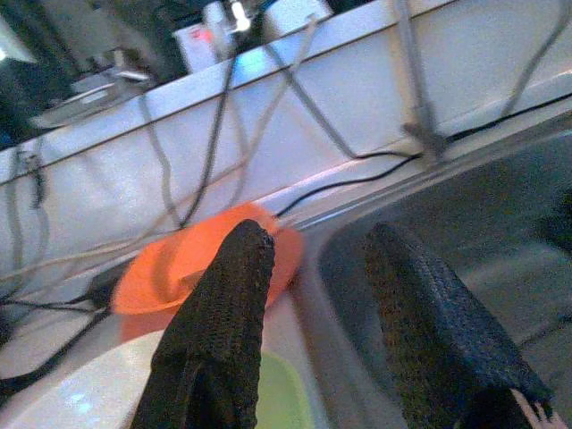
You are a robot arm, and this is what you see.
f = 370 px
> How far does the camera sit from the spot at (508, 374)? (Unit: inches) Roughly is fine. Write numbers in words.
two inches
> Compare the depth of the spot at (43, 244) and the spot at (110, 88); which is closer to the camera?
the spot at (110, 88)
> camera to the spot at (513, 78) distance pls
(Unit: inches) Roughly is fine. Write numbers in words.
twenty-two inches
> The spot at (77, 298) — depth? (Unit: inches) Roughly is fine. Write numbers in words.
twenty inches
